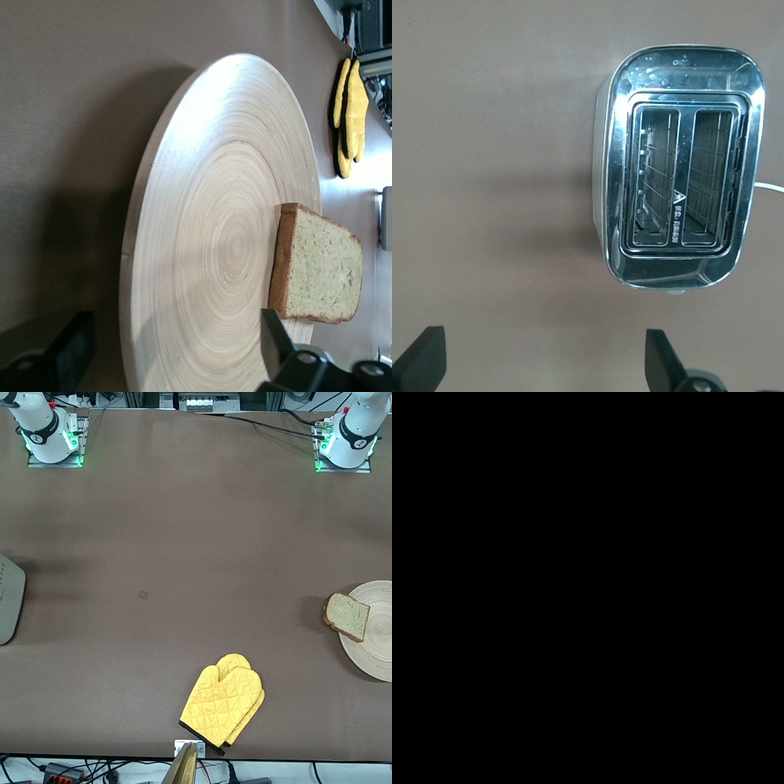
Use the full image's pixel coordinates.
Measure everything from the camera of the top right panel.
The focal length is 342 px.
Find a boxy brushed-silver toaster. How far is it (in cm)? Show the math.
Location: (679, 168)
Endpoints: (664, 289), (685, 45)
Size in pixels = √((685 - 664)² + (289 - 45)²) = 245 px
Physical size ≈ 24.7 cm
Distance from the camera = focal length × physical size / size in pixels = 342 × 24.7 / 245 = 34.5 cm
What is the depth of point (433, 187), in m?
0.528
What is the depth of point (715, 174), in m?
0.369
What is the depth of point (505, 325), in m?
0.593
